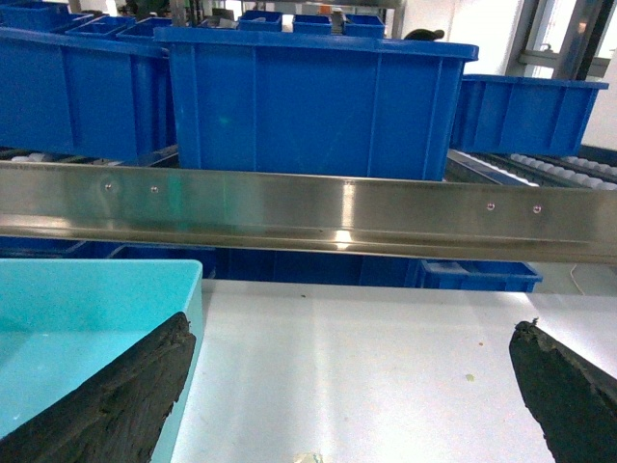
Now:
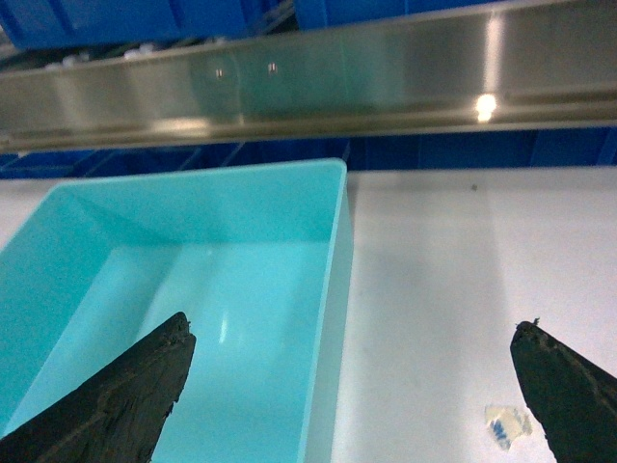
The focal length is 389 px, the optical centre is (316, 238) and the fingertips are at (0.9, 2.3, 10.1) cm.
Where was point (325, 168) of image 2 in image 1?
[186, 266]
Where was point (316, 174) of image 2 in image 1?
[178, 270]
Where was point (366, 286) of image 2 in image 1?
[209, 367]
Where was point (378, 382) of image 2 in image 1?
[209, 444]
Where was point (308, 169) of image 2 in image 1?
[172, 265]
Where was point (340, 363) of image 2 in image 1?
[178, 430]
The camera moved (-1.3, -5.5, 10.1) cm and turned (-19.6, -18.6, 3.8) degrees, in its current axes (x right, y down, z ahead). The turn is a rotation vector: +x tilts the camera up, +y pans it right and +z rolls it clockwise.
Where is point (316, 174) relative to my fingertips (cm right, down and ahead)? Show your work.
Same point in image 1: (178, 270)
Lens distortion: small
Corrected for the turn = (178, 270) rotated by (19.6, 18.6, -3.8) degrees = (307, 140)
Parallax in y = 140 - 174 = -34 px
Pixels from centre = 140 - 238 = -98 px
Depth = (focal length · move down - pixels from centre · move ahead) / parallax = (389 · (-5.5) - (-98) · 10.1) / (-34) = (-2139.5 - (-989.8)) / (-34) = -1149.7 / (-34) = 33.8 cm
Right of the camera = (x - centre x) · depth / focal length = (316 - 316) · 33.8 / 389 = 0.0 cm
Down from the camera = (y - centre y) · depth / focal length = (174 - 238) · 33.8 / 389 = -5.6 cm
Offset = (right, down, depth) - fingertips = (0.0, -5.6, 33.8) - (0.9, 2.3, 10.1) = (-0.9, -7.9, 23.7) cm
If I closed now, would that point be between the fingertips? no
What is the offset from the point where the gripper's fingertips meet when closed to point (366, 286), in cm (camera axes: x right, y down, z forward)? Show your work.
Same point in image 1: (209, 367)
Lens distortion: small
Corrected for the turn = (209, 367) rotated by (19.6, 18.6, -3.8) degrees = (345, 229)
Parallax in y = 229 - 286 = -57 px
Pixels from centre = 229 - 238 = -9 px
Depth = (focal length · move down - pixels from centre · move ahead) / parallax = (389 · (-5.5) - (-9) · 10.1) / (-57) = (-2139.5 - (-90.9)) / (-57) = -2048.6 / (-57) = 35.9 cm
Right of the camera = (x - centre x) · depth / focal length = (366 - 316) · 35.9 / 389 = 4.6 cm
Down from the camera = (y - centre y) · depth / focal length = (286 - 238) · 35.9 / 389 = 4.4 cm
Offset = (right, down, depth) - fingertips = (4.6, 4.4, 35.9) - (0.9, 2.3, 10.1) = (3.7, 2.1, 25.8) cm
If I closed now, would that point be between the fingertips? no
